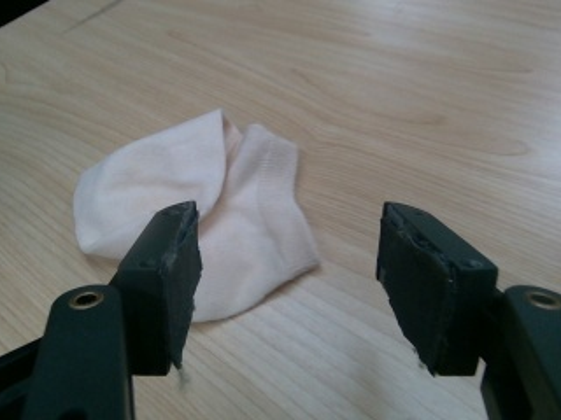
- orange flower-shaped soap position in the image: no orange flower-shaped soap visible
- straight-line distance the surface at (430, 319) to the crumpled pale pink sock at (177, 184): 5 in
